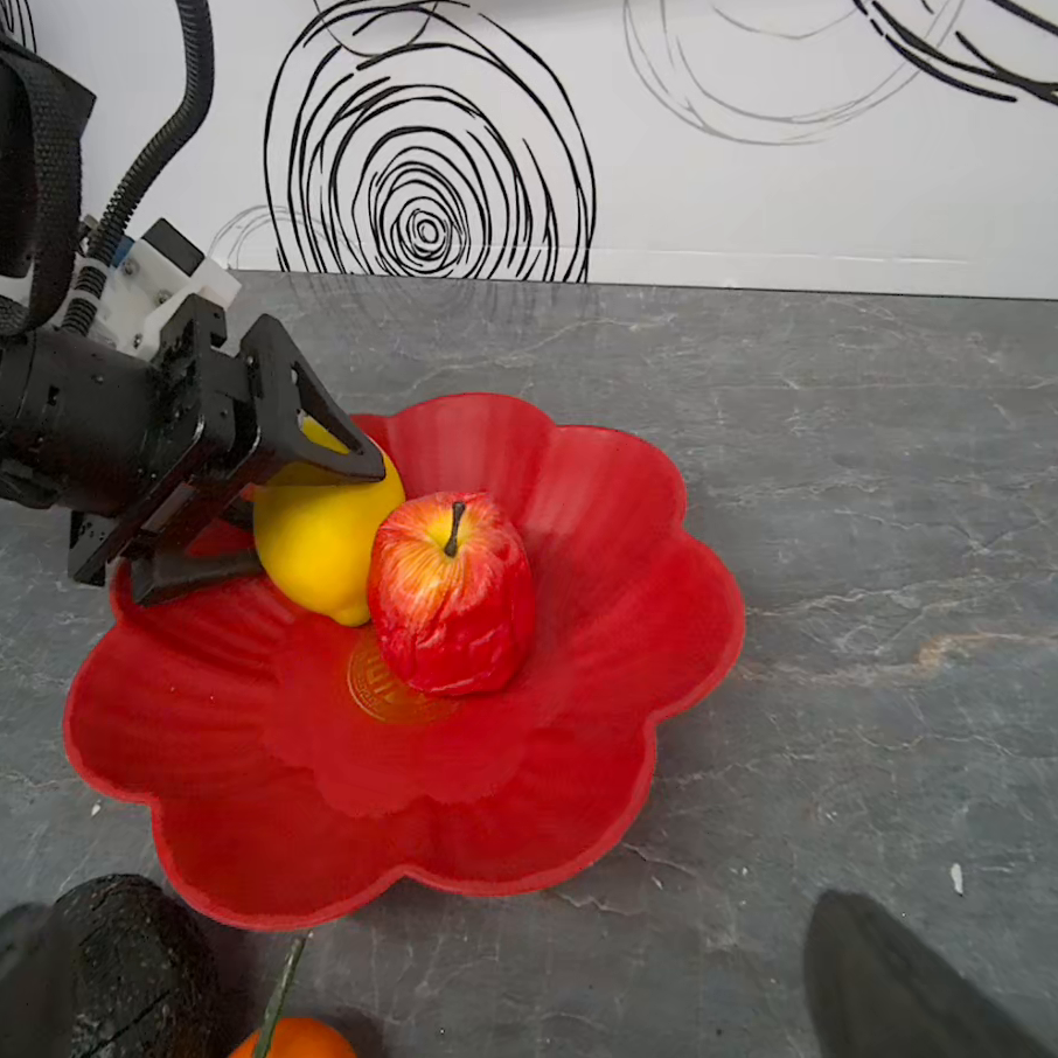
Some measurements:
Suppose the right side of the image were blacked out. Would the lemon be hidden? No.
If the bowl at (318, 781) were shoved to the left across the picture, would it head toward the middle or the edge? The edge.
